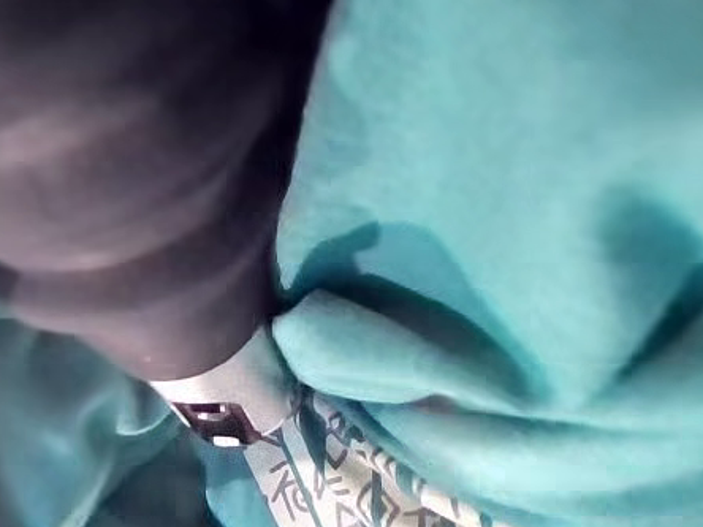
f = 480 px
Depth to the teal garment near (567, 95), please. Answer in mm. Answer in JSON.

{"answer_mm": 46}

